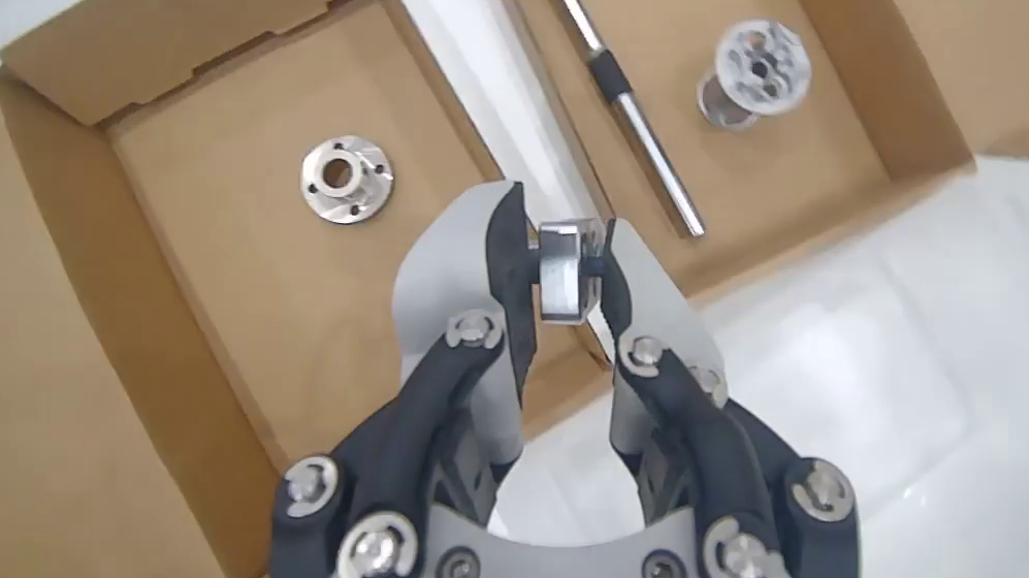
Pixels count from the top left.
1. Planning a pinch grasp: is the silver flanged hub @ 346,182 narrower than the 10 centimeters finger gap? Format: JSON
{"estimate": true}
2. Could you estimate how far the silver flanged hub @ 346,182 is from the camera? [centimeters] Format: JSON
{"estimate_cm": 31.3}
